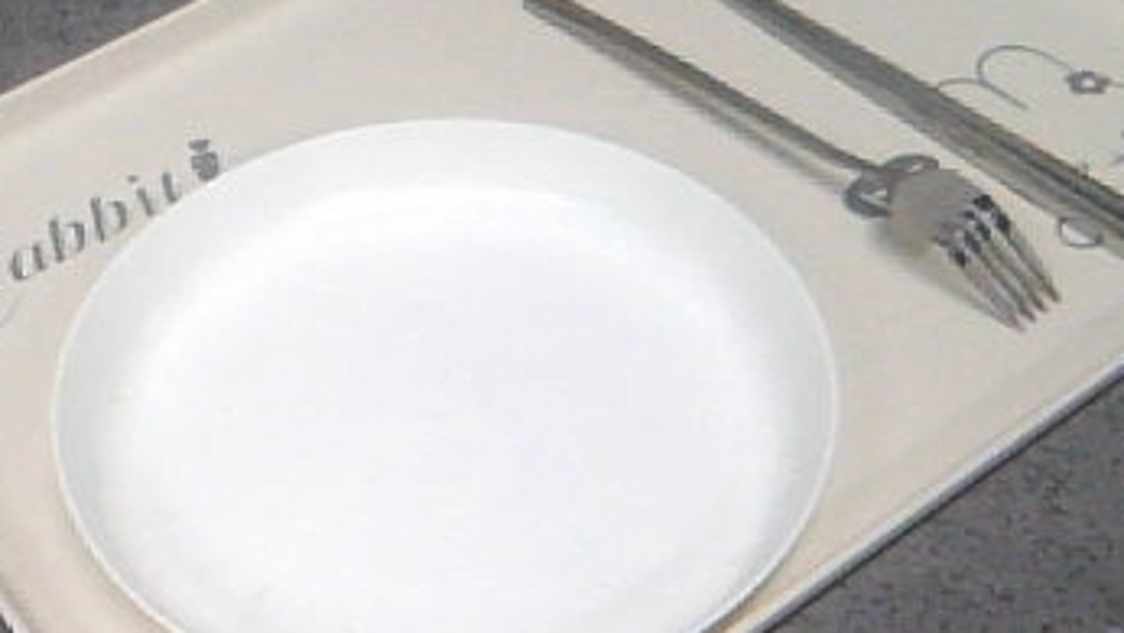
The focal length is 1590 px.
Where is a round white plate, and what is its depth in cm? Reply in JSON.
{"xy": [443, 420], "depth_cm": 39.0}
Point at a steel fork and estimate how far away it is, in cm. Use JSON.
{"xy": [927, 206], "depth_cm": 42.2}
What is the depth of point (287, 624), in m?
0.356
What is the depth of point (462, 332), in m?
0.407
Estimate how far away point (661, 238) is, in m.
0.416
